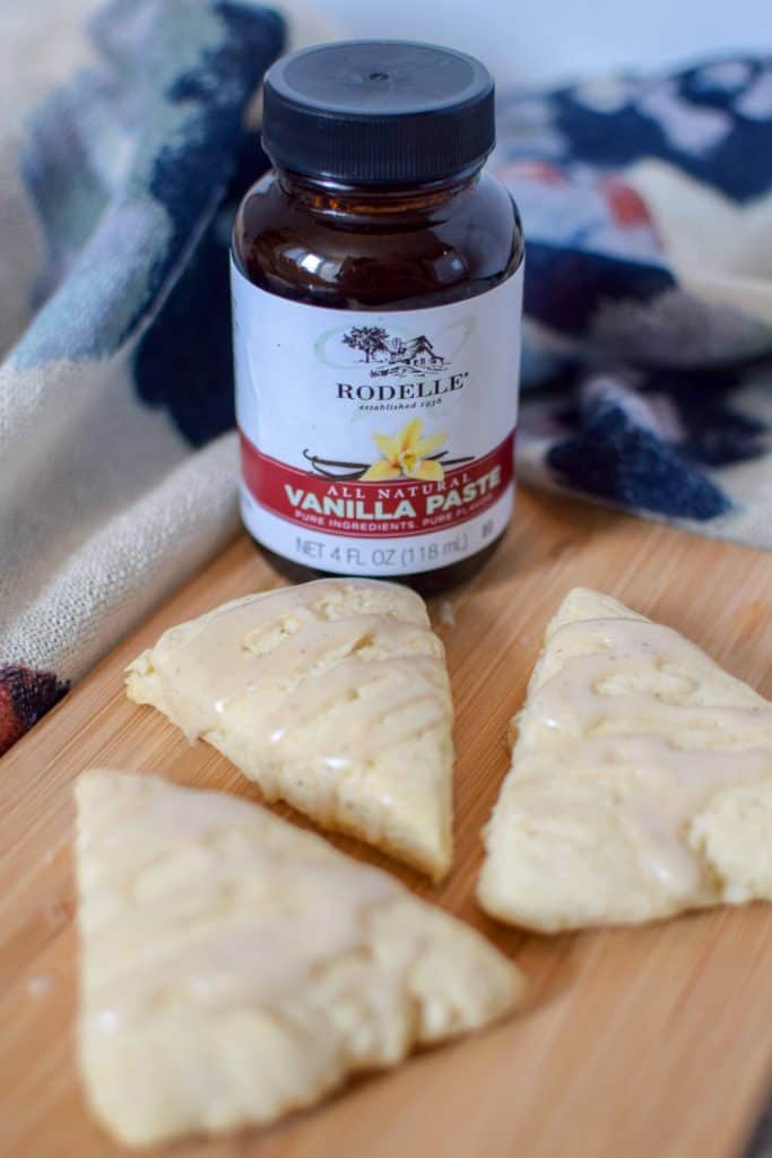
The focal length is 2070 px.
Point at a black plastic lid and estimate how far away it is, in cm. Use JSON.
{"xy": [379, 112], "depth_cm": 34.8}
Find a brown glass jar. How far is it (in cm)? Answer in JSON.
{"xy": [376, 320], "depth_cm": 36.5}
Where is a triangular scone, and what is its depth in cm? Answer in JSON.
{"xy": [250, 962], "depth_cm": 31.6}
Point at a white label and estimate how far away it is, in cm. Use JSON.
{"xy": [378, 428], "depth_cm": 38.0}
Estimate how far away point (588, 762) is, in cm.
34.9
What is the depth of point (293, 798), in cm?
35.8
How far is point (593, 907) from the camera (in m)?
0.33
